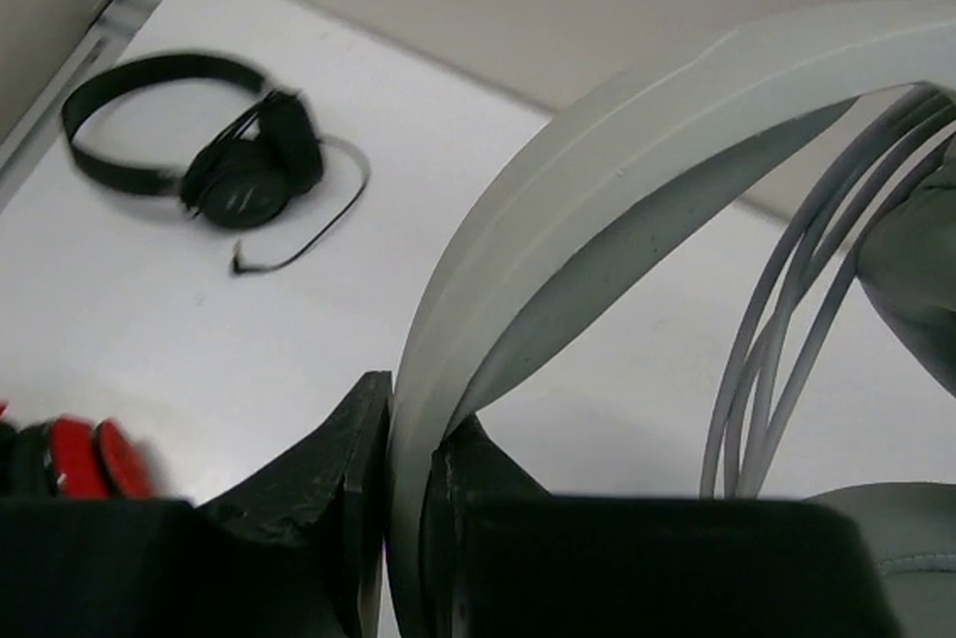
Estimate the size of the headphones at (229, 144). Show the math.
True span ≈ 18.4 cm
Edge pixels: (75, 90), (321, 177)
Apparent span = √((321 − 75)² + (177 − 90)²) = 261 px
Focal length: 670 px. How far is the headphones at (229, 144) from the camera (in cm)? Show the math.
Distance = focal length × true span / apparent span = 670 × 18.4 / 261 = 47.2 cm
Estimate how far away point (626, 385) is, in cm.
52.2
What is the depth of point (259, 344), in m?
0.477
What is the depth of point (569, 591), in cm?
3.6
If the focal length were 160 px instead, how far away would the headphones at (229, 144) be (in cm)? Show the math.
Distance = focal length × true span / apparent span = 160 × 18.4 / 261 = 11.3 cm
